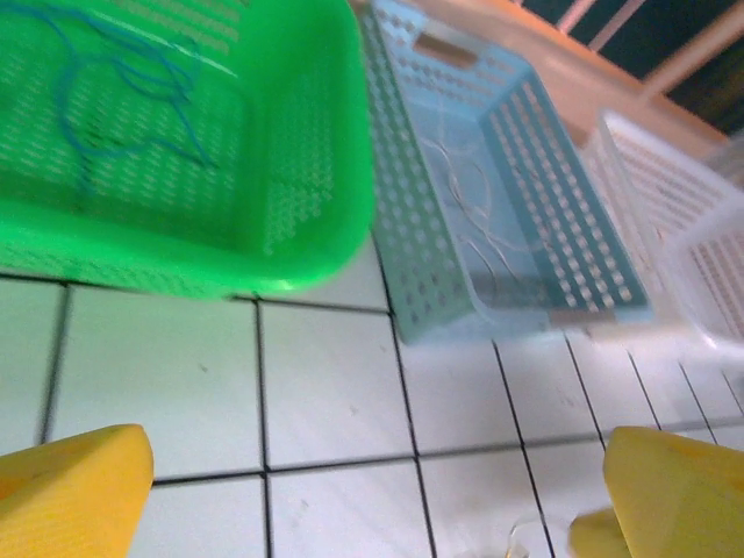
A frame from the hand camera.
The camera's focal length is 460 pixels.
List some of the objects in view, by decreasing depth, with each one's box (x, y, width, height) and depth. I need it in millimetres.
1. white plastic basket: [582, 113, 162, 243], 634 mm
2. light blue plastic basket: [360, 0, 291, 342], 448 mm
3. green plastic basket: [0, 0, 374, 298], 334 mm
4. blue string: [0, 2, 212, 164], 318 mm

